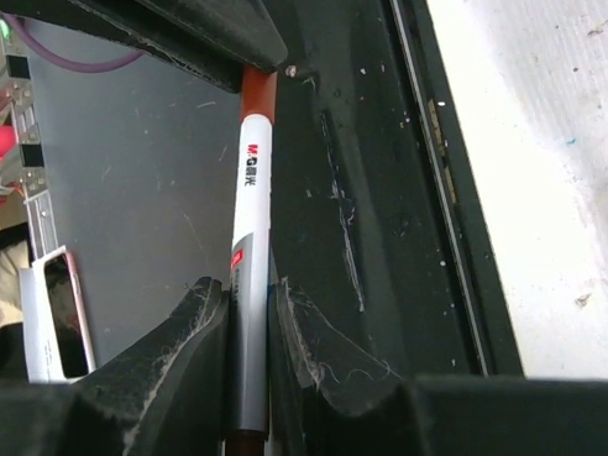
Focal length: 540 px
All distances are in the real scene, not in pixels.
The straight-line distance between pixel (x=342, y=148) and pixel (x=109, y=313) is 36.1 cm.
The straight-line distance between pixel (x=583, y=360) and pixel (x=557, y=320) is 2.2 cm.
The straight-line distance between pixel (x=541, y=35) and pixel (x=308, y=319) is 23.3 cm.
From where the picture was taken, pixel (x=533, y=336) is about 29.0 cm away.
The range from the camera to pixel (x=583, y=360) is 27.5 cm.
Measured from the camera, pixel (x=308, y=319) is 10.8 cm away.
